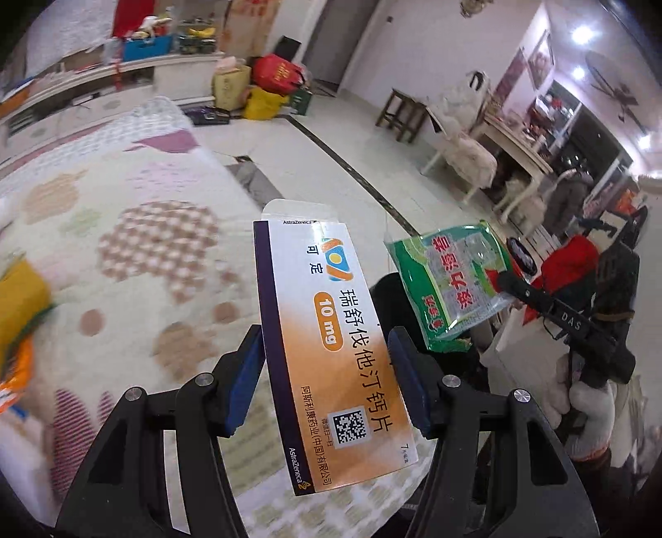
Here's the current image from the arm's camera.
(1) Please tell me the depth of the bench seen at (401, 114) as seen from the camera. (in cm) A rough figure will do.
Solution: about 229 cm
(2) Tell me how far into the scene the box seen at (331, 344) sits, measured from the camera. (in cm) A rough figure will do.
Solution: about 11 cm
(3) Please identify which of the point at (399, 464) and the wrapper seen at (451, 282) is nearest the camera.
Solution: the point at (399, 464)
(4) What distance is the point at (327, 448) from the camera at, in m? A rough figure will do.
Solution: about 0.09 m
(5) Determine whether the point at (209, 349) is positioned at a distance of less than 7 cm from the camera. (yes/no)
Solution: no
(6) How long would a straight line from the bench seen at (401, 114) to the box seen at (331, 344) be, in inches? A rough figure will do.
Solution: about 114 in
